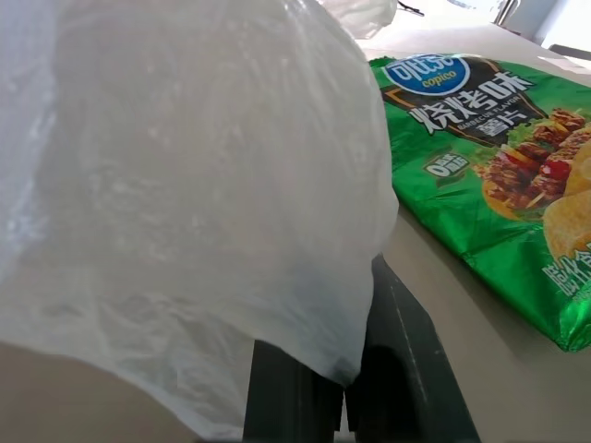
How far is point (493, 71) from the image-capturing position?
0.22m

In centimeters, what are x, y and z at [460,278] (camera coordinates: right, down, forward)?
(6.8, 2.3, 15.0)

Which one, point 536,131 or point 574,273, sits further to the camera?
point 536,131

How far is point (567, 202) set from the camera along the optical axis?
0.497ft

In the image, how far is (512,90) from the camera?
209 mm

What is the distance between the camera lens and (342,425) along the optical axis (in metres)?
0.07

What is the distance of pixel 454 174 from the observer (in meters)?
0.18

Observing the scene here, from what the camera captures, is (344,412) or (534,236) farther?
(534,236)

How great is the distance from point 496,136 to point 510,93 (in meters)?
0.04

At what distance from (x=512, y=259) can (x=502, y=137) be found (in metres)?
0.07

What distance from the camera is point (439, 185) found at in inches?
6.88

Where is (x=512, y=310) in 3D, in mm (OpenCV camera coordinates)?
(85, 35, 142)

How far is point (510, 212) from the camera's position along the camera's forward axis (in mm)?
156

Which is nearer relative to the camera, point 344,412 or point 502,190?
point 344,412

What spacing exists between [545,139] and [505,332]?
0.11 metres

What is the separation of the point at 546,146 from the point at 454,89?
64 mm

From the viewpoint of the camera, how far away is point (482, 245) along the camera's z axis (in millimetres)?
151
